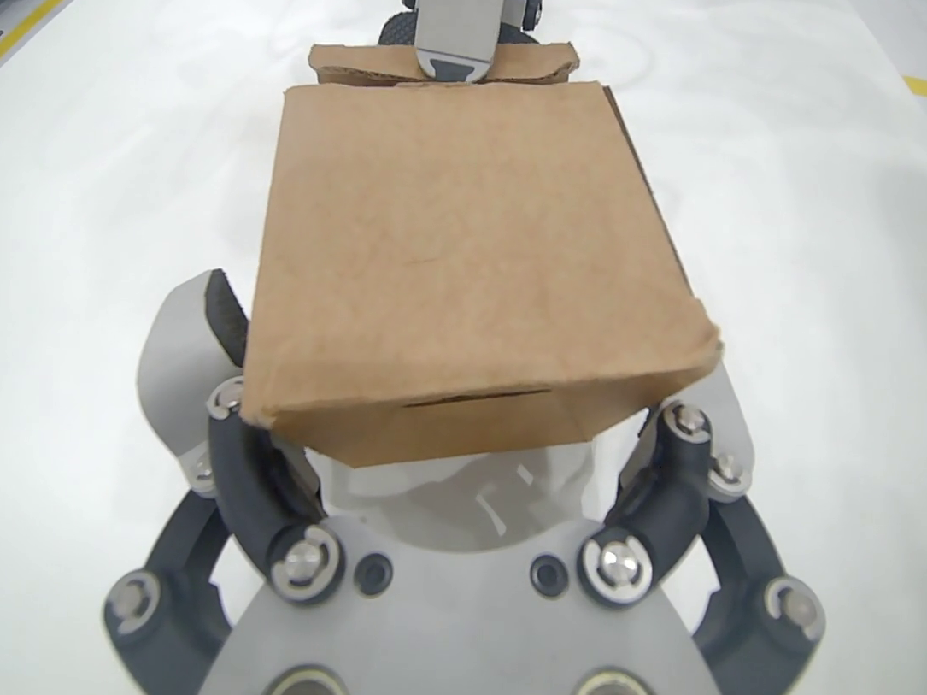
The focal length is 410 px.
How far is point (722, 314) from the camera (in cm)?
16.5
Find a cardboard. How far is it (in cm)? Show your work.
Location: (473, 278)
Edges: (262, 257), (675, 253)
Span in pixels = sqrt((675 - 262)**2 + (257 - 253)**2) = 413 px
True span ~ 8.1 cm
Distance from the camera = focal length * true span / span in pixels = 410 * 8.1 / 413 = 8.0 cm
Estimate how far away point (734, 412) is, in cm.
8.8
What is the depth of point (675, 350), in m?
0.072
